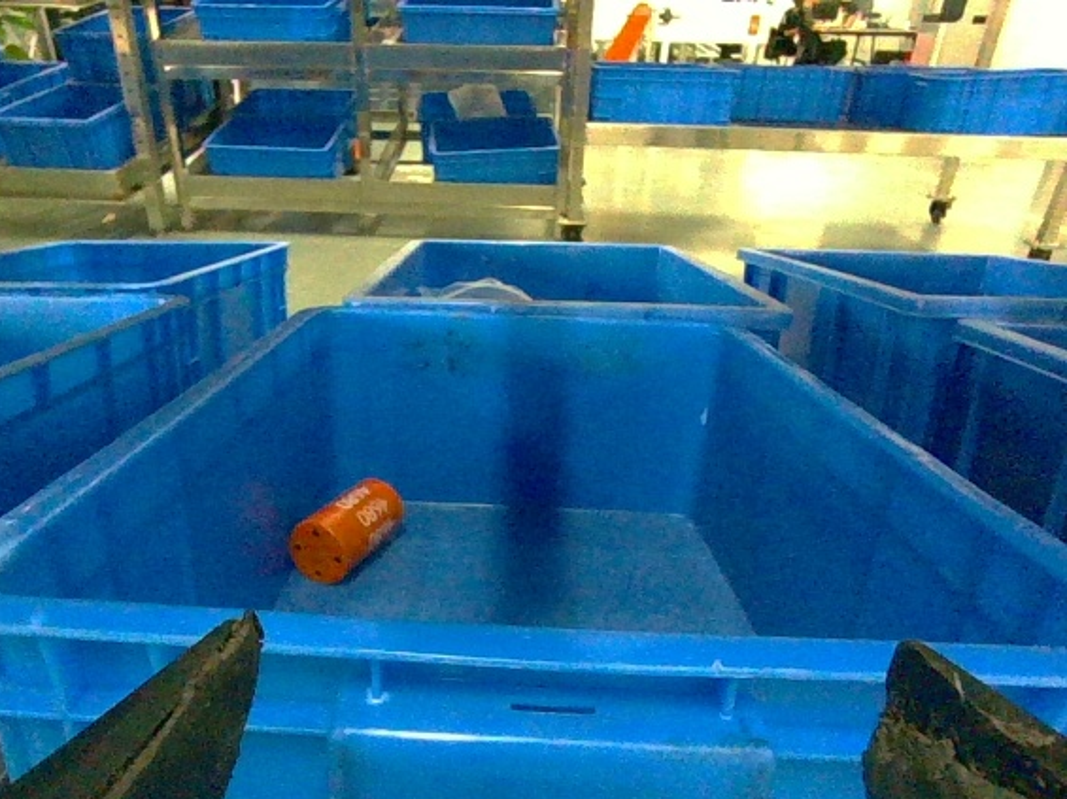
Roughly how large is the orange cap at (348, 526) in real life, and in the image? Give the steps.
Physical size ≈ 9.2 cm
Edges: (298, 570), (394, 488)
Size in pixels = √((394 - 298)² + (570 - 488)²) = 126 px
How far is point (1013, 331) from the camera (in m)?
0.570
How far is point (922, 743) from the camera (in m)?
0.085
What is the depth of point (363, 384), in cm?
58.1
